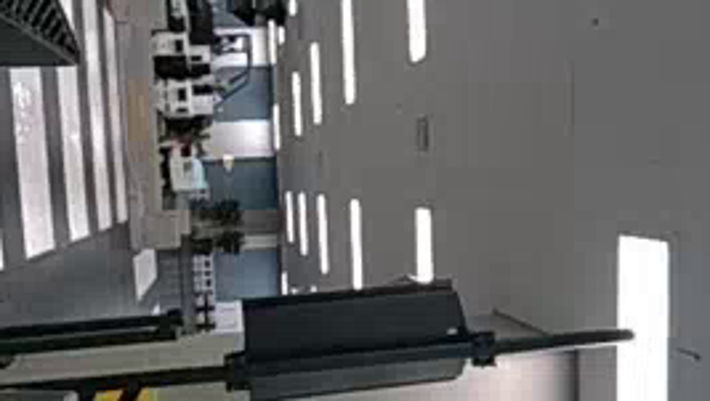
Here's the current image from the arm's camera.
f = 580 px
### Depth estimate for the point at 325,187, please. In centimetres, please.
786 cm from the camera.

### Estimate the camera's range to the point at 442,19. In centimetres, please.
It's 395 cm away.

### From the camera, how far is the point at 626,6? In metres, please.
Approximately 2.33 m.

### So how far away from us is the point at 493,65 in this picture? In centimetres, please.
Looks like 332 cm.

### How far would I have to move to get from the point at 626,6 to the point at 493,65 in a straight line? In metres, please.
It's about 1.03 m.

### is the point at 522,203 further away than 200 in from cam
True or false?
false

